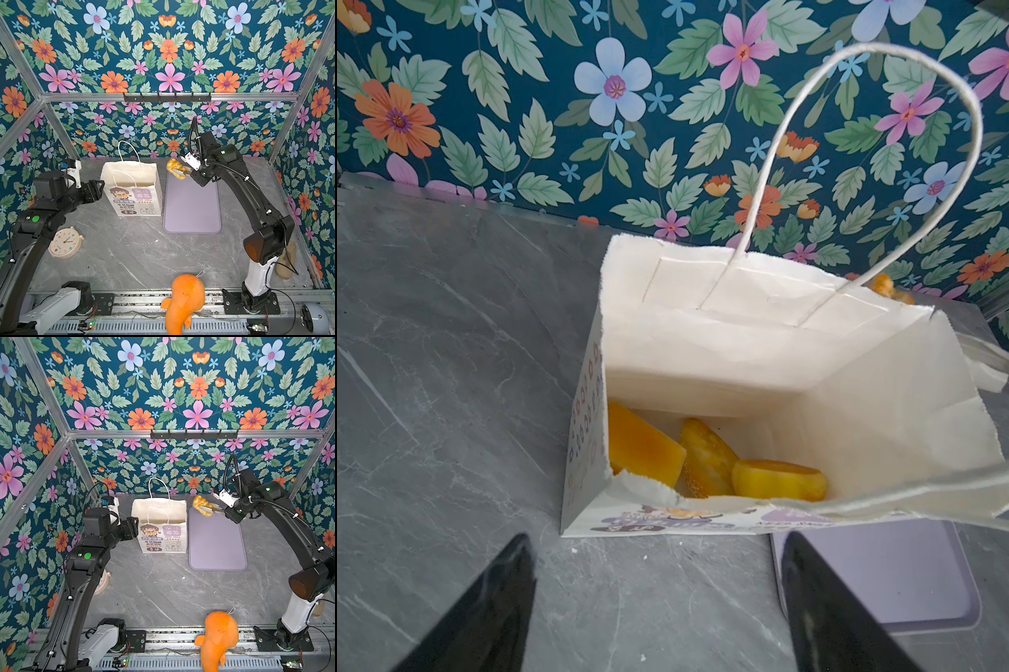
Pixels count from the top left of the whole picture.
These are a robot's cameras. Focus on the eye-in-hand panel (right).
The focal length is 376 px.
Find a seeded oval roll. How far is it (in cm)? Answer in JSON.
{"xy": [707, 457], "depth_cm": 37.8}
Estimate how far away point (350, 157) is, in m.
0.491
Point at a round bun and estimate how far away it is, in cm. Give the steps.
Location: (779, 481)
Opposite edges: (731, 478), (827, 482)
Size in the image = √((827 − 731)² + (482 − 478)²) = 96 px
Real size ≈ 7.9 cm
Depth = focal length × real size / size in the image = 376 × 7.9 / 96 = 30.9 cm
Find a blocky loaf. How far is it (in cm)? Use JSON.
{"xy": [643, 449], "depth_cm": 34.0}
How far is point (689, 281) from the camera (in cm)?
21.8
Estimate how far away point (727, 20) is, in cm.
39.3
